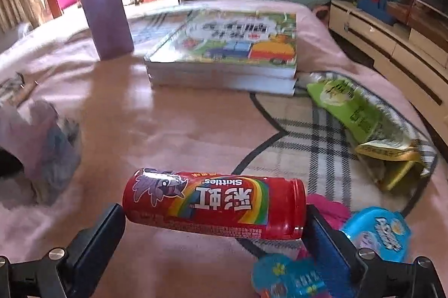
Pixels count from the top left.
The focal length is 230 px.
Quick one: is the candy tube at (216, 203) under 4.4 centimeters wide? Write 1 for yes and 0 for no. 1
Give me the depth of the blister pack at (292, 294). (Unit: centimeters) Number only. 8.8
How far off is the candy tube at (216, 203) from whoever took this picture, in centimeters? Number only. 10.1
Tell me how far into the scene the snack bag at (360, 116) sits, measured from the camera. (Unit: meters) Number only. 0.150
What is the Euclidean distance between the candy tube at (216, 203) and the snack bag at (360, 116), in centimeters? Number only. 13.1
